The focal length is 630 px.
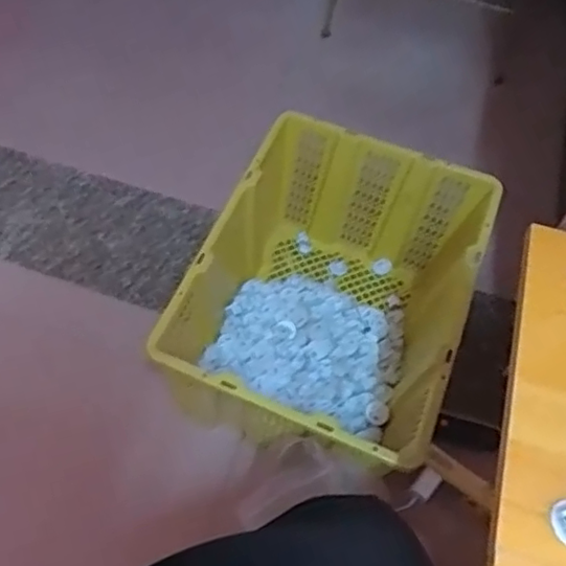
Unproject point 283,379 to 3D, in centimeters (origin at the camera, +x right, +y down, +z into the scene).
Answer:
(-0.3, 14.1, 93.1)

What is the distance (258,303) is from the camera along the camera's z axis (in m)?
1.032

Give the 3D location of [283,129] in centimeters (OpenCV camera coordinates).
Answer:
(-0.3, -24.9, 102.2)

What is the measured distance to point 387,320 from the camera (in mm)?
1095

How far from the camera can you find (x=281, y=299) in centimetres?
105.5

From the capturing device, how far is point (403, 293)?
1140mm

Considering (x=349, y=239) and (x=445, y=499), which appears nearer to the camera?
(x=445, y=499)

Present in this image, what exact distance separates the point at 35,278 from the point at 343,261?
1.814 ft

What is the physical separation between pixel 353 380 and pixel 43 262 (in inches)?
22.17

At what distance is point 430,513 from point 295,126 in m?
0.612

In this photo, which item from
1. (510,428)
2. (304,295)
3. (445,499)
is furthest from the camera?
(304,295)

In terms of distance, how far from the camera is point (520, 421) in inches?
19.82

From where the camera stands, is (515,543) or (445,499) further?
(445,499)

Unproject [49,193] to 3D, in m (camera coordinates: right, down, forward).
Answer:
(-0.446, -0.172, 1.160)

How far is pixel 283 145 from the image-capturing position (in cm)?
105.5

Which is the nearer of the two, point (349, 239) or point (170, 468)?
point (170, 468)

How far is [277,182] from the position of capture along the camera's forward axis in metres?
1.118

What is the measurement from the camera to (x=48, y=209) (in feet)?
3.775

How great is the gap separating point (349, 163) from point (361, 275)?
213mm

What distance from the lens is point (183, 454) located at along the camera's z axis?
0.956 meters

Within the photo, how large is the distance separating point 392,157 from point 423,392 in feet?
1.252

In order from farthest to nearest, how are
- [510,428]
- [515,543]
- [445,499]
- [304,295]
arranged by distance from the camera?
[304,295]
[445,499]
[510,428]
[515,543]

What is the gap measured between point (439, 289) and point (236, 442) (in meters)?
0.387
